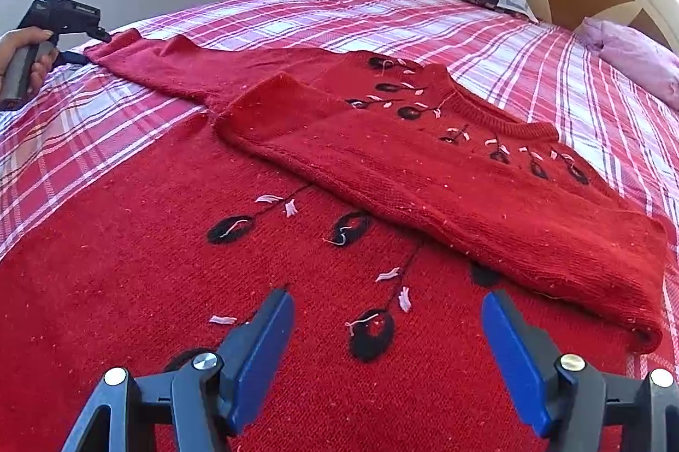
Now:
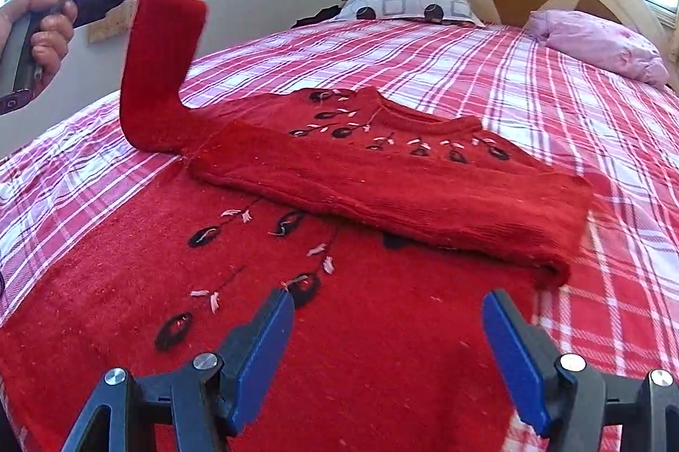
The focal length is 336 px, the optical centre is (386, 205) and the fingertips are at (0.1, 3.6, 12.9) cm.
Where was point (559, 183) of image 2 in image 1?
[641, 226]
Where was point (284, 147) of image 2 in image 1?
[341, 119]
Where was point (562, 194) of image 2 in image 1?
[646, 241]
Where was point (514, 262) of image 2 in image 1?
[612, 323]
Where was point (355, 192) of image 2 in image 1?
[436, 200]
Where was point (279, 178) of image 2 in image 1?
[336, 161]
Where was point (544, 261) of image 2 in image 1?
[642, 326]
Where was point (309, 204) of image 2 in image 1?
[380, 208]
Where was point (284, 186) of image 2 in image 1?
[344, 174]
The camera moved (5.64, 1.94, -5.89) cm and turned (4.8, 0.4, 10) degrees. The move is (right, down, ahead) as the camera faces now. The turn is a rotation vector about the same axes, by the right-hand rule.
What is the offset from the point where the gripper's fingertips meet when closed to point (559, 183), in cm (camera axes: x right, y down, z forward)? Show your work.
Match in image 1: (641, 226)
Lens distortion: too large to triangulate
Depth: about 28.6 cm
Right of the camera: about 16.2 cm
Down from the camera: about -2.1 cm
From the fingertips = (right, down, depth) - fingertips = (16.2, -2.1, 28.6) - (0.1, 3.6, 12.9) = (16.1, -5.7, 15.7) cm
Would closing now pinch that exact spot? no
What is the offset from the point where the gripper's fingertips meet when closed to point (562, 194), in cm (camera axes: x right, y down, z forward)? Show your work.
Match in image 1: (646, 241)
Lens distortion: too large to triangulate
Depth: about 27.2 cm
Right of the camera: about 15.7 cm
Down from the camera: about -1.0 cm
From the fingertips = (right, down, depth) - fingertips = (15.7, -1.0, 27.2) - (0.1, 3.6, 12.9) = (15.6, -4.6, 14.3) cm
Would closing now pinch that exact spot? no
